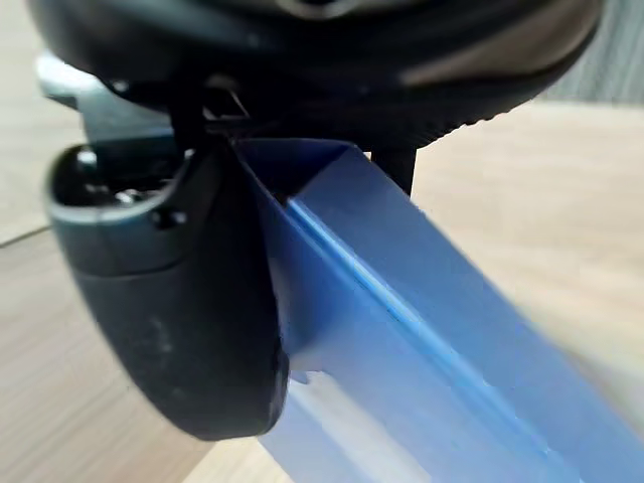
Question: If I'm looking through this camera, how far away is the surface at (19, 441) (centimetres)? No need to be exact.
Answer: about 22 centimetres

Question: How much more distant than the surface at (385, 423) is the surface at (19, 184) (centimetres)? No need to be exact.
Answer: about 9 centimetres

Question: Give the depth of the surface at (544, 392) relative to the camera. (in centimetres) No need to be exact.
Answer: about 7 centimetres

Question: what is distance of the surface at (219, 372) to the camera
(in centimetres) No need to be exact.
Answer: about 7 centimetres

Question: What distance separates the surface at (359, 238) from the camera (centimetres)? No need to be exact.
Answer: about 6 centimetres

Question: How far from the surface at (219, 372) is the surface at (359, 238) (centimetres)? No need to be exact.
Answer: about 4 centimetres

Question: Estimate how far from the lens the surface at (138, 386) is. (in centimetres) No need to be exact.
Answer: about 6 centimetres

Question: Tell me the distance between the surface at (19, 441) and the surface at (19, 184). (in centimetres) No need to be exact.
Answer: about 19 centimetres

